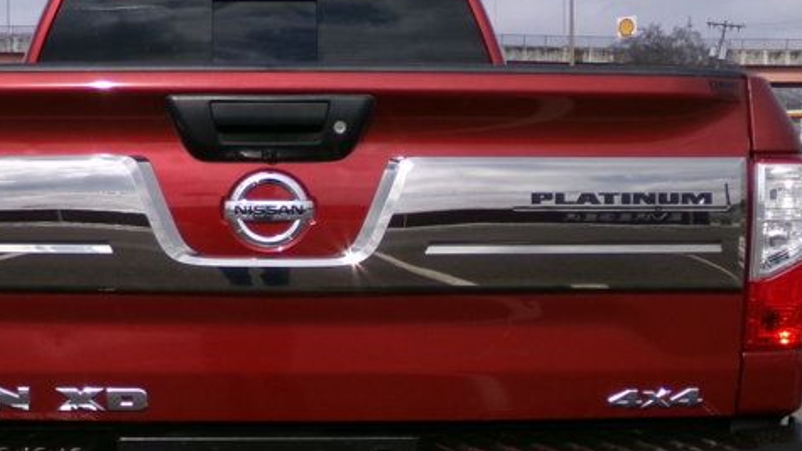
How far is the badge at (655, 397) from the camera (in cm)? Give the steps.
Opposite edges: (606, 399), (703, 397)
True size ≈ 17.1 cm
Size in the image = sqrt((703 - 606)^2 + (399 - 397)^2) = 97 px
Focal length ≈ 1200 px
Distance from the camera = focal length * true size / size in the image = 1200 * 17.1 / 97 = 211.5 cm
